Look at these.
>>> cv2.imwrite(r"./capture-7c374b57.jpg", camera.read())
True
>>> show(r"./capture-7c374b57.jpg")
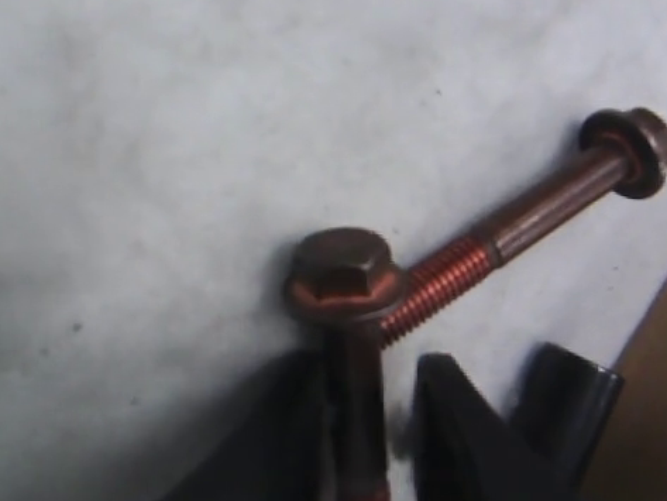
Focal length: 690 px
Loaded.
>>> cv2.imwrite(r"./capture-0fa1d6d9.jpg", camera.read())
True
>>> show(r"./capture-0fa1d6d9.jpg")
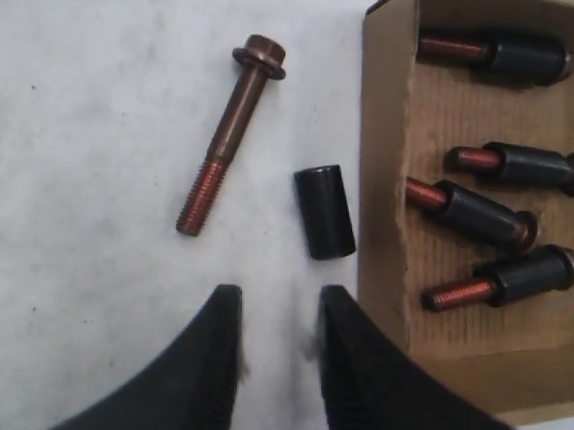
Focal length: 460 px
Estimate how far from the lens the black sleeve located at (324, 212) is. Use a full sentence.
The picture puts the black sleeve located at (324, 212) at a depth of 16.3cm.
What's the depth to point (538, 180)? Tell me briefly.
Point (538, 180) lies at roughly 19.3cm from the camera.
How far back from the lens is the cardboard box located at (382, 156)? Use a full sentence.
The cardboard box located at (382, 156) appears at a camera distance of 16.4cm.
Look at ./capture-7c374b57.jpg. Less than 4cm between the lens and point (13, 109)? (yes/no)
No
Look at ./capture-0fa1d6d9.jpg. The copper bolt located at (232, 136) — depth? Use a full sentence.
The distance from the camera to the copper bolt located at (232, 136) is 15.6cm.
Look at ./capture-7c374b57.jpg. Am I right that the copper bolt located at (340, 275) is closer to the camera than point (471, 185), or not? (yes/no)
Yes
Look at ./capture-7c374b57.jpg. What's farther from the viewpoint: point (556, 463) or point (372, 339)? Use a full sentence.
Of the pair point (556, 463) and point (372, 339), the one farther out is point (556, 463).
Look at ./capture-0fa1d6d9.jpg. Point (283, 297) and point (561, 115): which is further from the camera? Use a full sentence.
Of point (283, 297) and point (561, 115), the one with the larger depth is point (561, 115).
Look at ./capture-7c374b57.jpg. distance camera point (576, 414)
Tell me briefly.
Point (576, 414) appears at a camera distance of 14.1cm.
